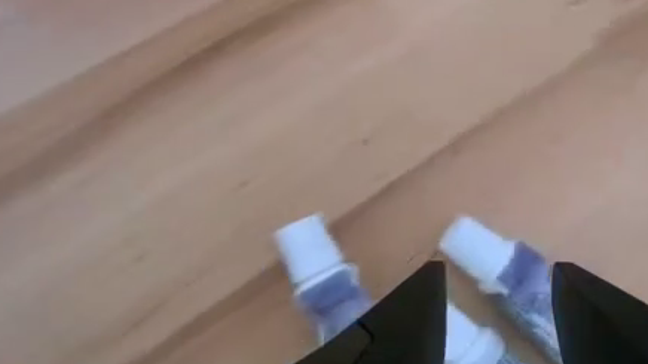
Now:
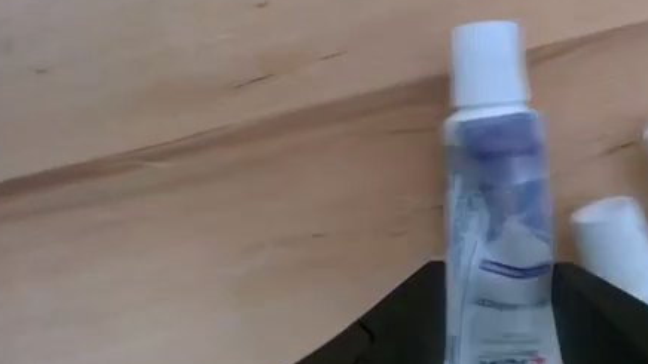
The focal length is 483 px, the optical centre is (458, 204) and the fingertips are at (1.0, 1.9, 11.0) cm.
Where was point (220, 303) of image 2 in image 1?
out of view
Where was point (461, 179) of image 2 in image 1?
[322, 326]
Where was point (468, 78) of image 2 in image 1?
[296, 261]
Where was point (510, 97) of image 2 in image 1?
[329, 262]
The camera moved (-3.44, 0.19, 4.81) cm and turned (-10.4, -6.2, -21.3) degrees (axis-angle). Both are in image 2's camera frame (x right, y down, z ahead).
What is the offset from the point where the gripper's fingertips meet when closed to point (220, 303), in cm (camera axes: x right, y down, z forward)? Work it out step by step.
Match in image 1: out of view, so can't triangulate
Depth ≈ 12.3 cm
Right of the camera = (x - centre x) × depth / focal length = (220 - 458) × 12.3 / 483 = -6.1 cm
Down from the camera = (y - centre y) × depth / focal length = (303 - 204) × 12.3 / 483 = 2.5 cm
From the fingertips = (right, down, depth) - fingertips = (-6.1, 2.5, 12.3) - (1.0, 1.9, 11.0) = (-7.1, 0.6, 1.3) cm
Would the fingertips close on that exact spot? no
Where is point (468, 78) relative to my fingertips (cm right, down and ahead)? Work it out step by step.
Match in image 1: (296, 261)
Lens distortion: small
Corrected for the turn = (296, 261) rotated by (10.4, 6.2, 21.3) degrees = (357, 123)
Parallax in x = 357 - 468 = -111 px
Pixels from centre = 357 - 458 = -101 px
Depth = (focal length × move right - pixels from centre × move ahead) / parallax = (483 × (-3.44) - (-101) × 4.81) / (-111) = (-1661.52 - (-485.81)) / (-111) = -1175.71 / (-111) = 10.6 cm
Right of the camera = (x - centre x) × depth / focal length = (468 - 458) × 10.6 / 483 = 0.2 cm
Down from the camera = (y - centre y) × depth / focal length = (78 - 204) × 10.6 / 483 = -2.8 cm
From the fingertips = (right, down, depth) - fingertips = (0.2, -2.8, 10.6) - (1.0, 1.9, 11.0) = (-0.8, -4.7, -0.4) cm
Would the fingertips close on that exact spot? no
